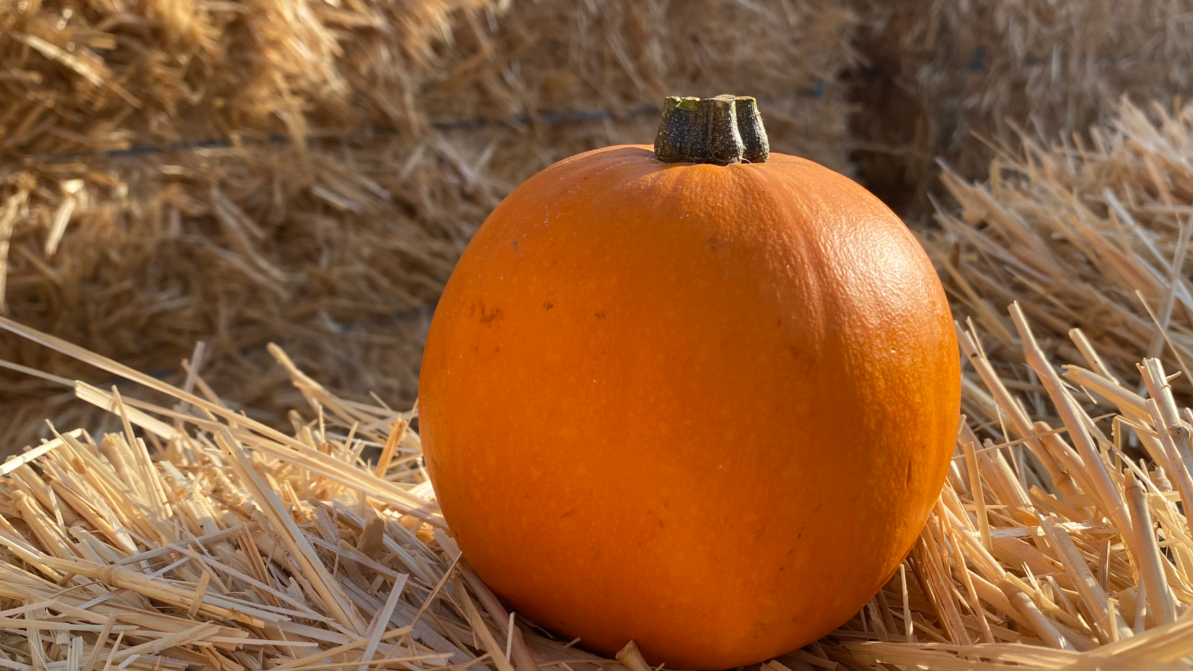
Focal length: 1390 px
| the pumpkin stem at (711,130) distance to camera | 37 cm |
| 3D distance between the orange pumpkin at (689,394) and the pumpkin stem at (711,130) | 8 cm |
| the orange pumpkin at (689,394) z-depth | 32 cm |
